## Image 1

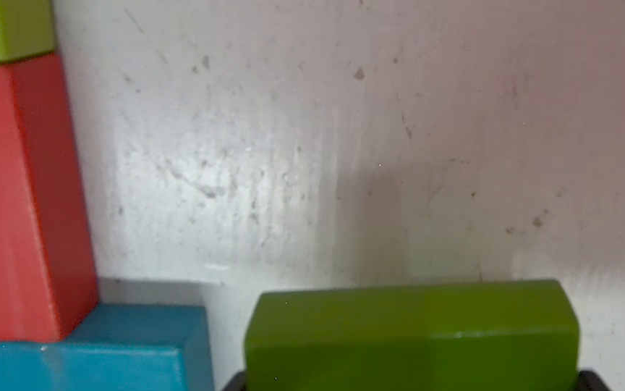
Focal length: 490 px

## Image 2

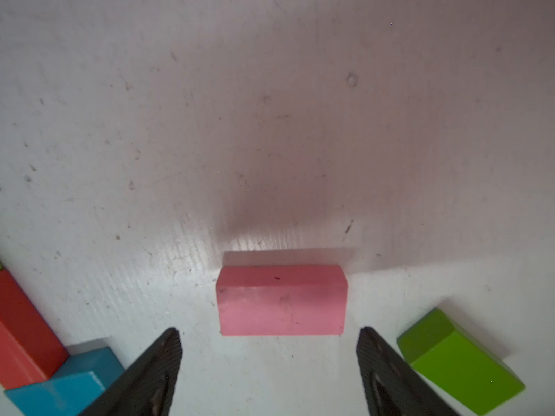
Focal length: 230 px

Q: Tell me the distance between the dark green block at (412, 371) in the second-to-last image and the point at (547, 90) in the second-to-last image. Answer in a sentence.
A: The vector from the dark green block at (412, 371) in the second-to-last image to the point at (547, 90) in the second-to-last image has a length of 2.4 in.
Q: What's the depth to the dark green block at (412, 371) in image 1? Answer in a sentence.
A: From where the picture was taken, the dark green block at (412, 371) in image 1 is about 3.6 in away.
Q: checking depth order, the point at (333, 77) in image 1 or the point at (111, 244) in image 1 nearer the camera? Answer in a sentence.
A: Between the point at (333, 77) in image 1 and the point at (111, 244) in image 1, the one closer to the camera is the point at (333, 77) in image 1.
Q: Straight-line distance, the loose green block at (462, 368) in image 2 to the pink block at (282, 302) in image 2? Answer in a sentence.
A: The loose green block at (462, 368) in image 2 and the pink block at (282, 302) in image 2 are 4.0 in apart.
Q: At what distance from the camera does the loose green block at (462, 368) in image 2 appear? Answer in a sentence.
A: The loose green block at (462, 368) in image 2 is at a depth of 4.9 in.
